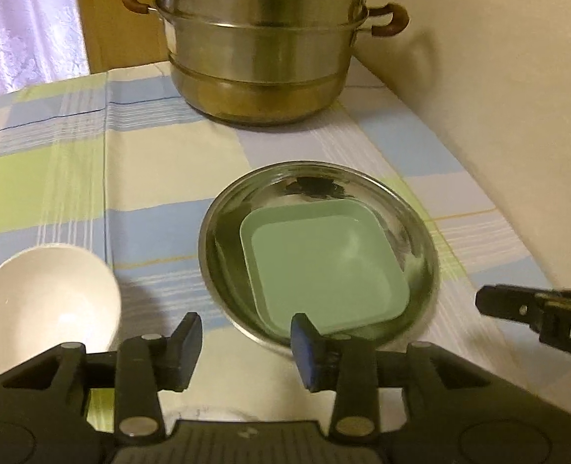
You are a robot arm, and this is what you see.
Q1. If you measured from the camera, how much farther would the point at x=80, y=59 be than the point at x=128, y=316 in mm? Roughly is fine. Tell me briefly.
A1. Approximately 922 mm.

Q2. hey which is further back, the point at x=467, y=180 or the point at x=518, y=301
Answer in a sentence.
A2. The point at x=467, y=180 is more distant.

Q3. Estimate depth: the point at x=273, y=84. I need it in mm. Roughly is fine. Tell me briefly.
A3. 410 mm from the camera.

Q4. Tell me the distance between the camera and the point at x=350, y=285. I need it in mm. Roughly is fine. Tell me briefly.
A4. Roughly 331 mm.

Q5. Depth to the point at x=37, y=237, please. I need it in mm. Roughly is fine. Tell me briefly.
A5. Roughly 322 mm from the viewpoint.

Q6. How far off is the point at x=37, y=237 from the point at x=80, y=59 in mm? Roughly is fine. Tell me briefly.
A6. Approximately 1266 mm.

